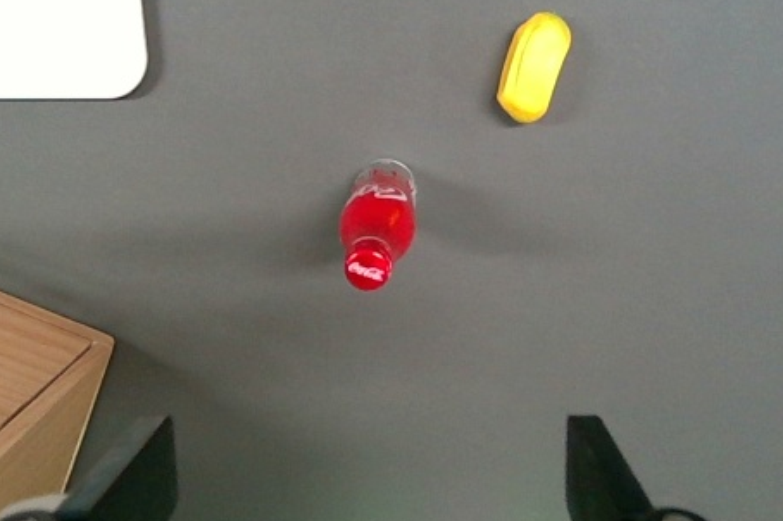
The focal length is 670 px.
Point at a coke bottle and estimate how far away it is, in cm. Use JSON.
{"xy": [380, 213], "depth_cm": 43.0}
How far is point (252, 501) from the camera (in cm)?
64.8
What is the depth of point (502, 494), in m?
0.641
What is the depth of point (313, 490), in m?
0.644
